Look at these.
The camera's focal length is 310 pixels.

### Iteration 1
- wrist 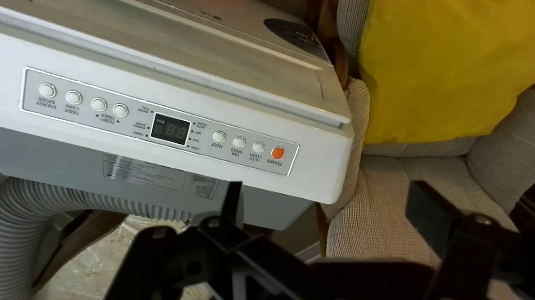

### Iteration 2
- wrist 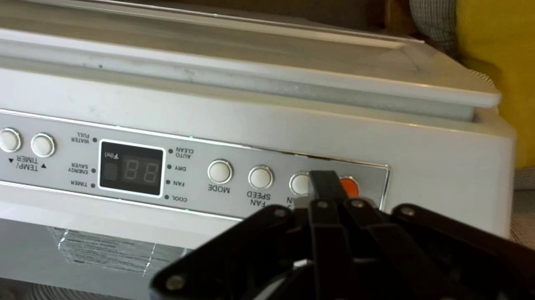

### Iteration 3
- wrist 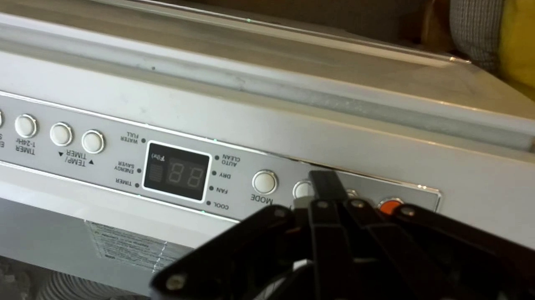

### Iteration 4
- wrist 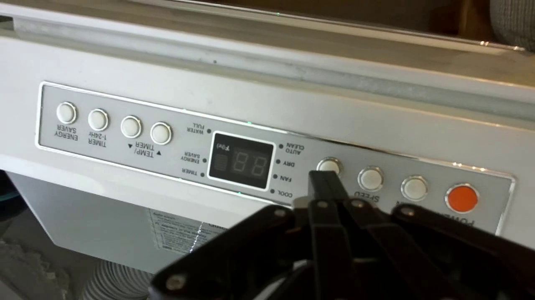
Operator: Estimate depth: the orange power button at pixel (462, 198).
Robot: ~18.1 cm
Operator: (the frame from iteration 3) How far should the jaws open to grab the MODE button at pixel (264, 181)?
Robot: ~1.5 cm
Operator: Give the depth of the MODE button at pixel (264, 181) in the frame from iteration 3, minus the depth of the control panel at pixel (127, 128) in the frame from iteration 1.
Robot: -16.8 cm
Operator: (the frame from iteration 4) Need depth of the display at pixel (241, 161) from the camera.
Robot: ~20.2 cm
